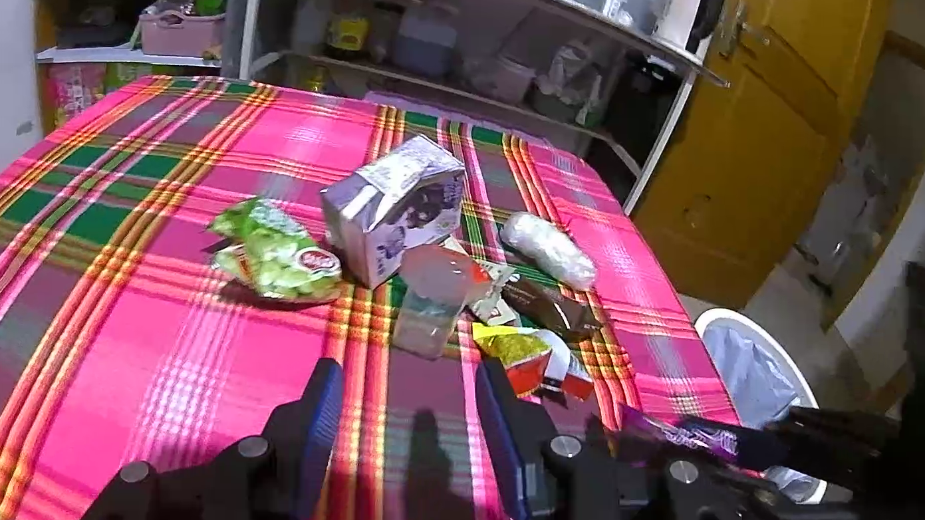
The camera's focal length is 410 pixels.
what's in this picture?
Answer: A two-jaw gripper faces a table with a bright plaid cloth, scattered with wrappers, a carton and a clear plastic container, with shelves, a door and a lined bin beyond.
farther from camera: the purple milk carton near 397,210 or the white plastic roll near 550,250?
Answer: The white plastic roll, it's more distant.
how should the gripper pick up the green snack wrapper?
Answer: Pinch it gently around its crumpled middle, since it's light and soft.
In terms of depth, which comes first from the camera: the yellow-red wrapper near 524,353 or the brown wrapper near 550,306?
Answer: The closer one is the yellow-red wrapper.
What's the camera depth reading for the green snack bag near 278,257? Use inches.
Answer: Estimated at 7.4 inches.
Give me the range from the camera to the plaid tablecloth near 85,316. Use inches.
Answer: Somewhere near 6.0 inches.
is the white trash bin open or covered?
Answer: It's open, with a bag lining the inside.
